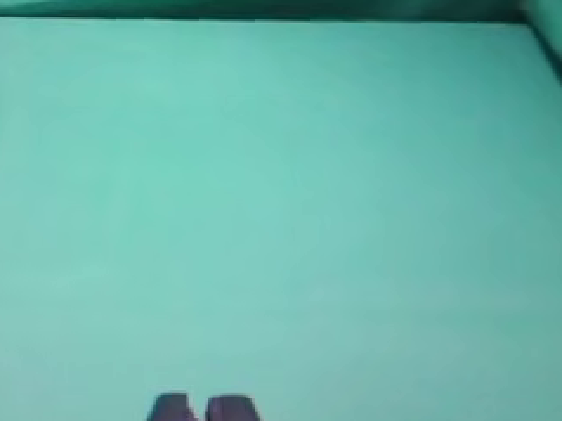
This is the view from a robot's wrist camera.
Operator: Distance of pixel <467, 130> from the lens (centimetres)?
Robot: 52.5 cm
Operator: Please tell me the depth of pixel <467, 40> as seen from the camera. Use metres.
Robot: 0.637 m
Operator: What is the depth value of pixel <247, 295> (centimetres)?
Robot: 38.1 cm
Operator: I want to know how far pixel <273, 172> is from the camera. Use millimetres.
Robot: 472 mm
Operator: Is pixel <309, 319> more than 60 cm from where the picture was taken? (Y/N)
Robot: N
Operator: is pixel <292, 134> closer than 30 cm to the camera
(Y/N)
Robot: N
